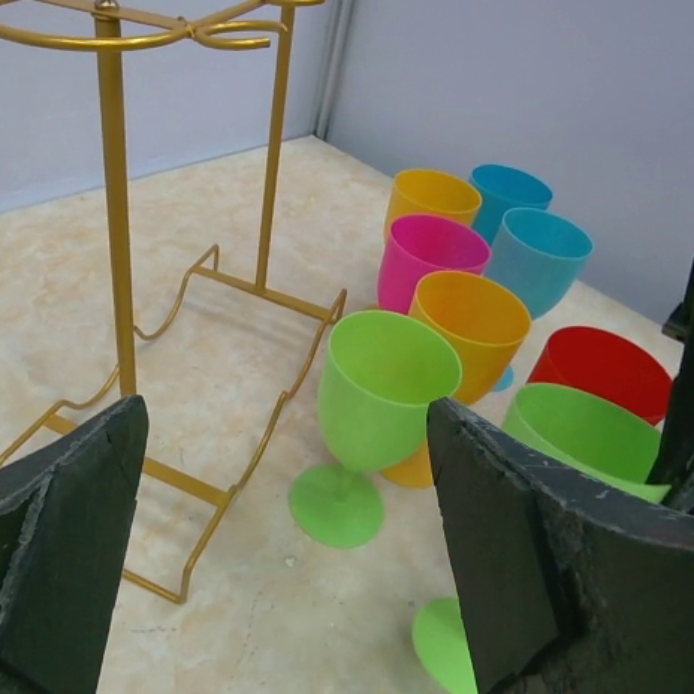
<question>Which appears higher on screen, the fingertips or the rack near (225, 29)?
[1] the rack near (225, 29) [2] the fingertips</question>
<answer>[1]</answer>
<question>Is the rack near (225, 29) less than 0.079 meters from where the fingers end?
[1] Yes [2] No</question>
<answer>[2]</answer>
